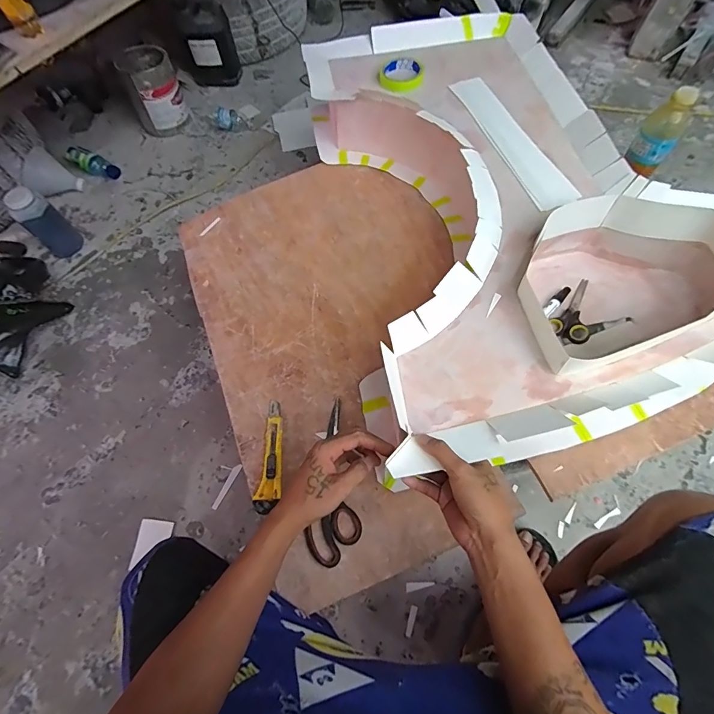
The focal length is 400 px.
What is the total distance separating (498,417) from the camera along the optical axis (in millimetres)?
487

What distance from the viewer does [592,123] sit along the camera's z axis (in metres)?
0.698

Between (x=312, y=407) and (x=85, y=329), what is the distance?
0.763 metres

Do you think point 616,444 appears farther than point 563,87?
No

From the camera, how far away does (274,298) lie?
75.0cm

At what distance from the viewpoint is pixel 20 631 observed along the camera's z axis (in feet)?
2.423

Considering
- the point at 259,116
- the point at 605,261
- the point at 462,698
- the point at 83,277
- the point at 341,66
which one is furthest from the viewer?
the point at 259,116

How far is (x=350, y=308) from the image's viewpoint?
29.01 inches

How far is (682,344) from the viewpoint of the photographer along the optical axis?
526 mm

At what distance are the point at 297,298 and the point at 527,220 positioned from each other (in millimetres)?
413

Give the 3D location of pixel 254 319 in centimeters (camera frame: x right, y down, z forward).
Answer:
(-19.1, -7.0, 73.4)

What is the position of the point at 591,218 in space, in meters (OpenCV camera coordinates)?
(0.365, -0.217, 0.618)

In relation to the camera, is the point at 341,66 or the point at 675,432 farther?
the point at 341,66

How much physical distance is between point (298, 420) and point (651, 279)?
629mm

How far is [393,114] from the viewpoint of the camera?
2.707 feet

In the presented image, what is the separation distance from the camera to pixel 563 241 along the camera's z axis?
0.662m

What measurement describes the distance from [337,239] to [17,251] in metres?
1.031

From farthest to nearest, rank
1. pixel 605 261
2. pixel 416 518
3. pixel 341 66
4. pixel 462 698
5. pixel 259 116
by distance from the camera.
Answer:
pixel 259 116 > pixel 341 66 > pixel 605 261 > pixel 416 518 > pixel 462 698

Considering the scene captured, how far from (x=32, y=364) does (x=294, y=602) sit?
3.002 ft

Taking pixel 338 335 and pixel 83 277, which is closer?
pixel 338 335

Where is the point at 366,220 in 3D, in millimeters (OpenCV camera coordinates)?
(19, -284, 821)

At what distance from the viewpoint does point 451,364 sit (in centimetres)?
52.3

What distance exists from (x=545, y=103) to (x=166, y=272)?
3.260 feet
